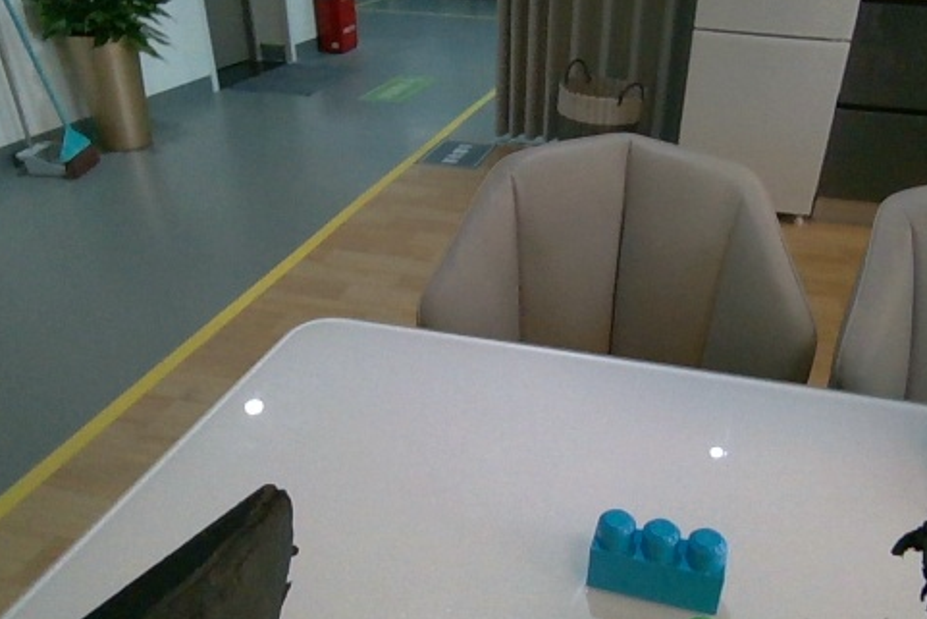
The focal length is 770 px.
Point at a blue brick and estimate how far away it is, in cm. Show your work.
Location: (652, 564)
Edges: (590, 545), (724, 574)
Span in pixels = √((724 − 590)² + (574 − 545)²) = 137 px
Real span ≈ 9.4 cm
Distance = focal length × real span ÷ span in pixels = 770 × 9.4 ÷ 137 = 52.8 cm
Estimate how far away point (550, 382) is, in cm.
82.9
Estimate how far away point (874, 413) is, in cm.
78.9
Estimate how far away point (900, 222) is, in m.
0.877
